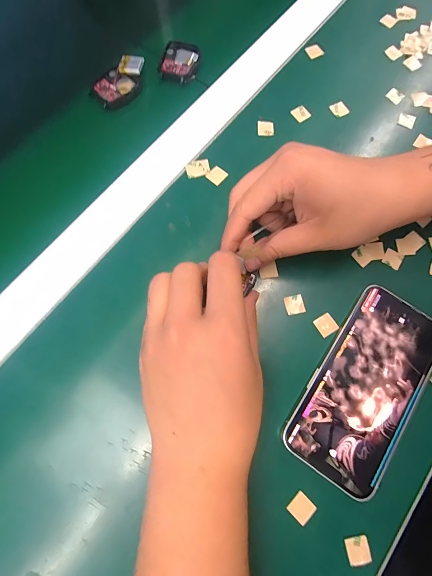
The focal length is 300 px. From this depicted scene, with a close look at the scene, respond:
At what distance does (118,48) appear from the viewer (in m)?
1.086

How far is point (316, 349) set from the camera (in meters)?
0.239

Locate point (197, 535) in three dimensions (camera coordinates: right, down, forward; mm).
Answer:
(-10, 129, 157)

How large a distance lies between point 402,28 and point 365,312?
33.4 centimetres

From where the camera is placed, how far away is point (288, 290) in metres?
0.249

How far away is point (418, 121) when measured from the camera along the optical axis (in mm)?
296

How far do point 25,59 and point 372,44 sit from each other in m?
1.229

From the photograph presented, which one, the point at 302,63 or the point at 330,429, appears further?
the point at 302,63

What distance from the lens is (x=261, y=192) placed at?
19.7cm

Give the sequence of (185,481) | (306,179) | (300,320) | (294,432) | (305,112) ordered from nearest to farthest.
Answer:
1. (185,481)
2. (306,179)
3. (294,432)
4. (300,320)
5. (305,112)

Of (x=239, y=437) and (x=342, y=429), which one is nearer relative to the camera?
(x=239, y=437)

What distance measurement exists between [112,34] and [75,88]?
0.254 meters

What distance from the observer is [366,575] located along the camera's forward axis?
19.8 cm

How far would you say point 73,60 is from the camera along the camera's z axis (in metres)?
1.100

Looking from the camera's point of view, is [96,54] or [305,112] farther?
[96,54]

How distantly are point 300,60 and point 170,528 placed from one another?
0.414 m

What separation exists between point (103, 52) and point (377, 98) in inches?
46.38

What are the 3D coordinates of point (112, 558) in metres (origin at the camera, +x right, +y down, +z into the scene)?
(-0.069, 0.180, 0.200)

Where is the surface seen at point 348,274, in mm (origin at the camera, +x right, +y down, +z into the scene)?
(113, -11, 255)

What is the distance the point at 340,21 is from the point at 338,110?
12.2cm

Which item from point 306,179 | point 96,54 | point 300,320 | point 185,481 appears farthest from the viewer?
point 96,54

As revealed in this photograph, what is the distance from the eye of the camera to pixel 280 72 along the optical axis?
0.306 meters

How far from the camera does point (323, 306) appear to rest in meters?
0.247
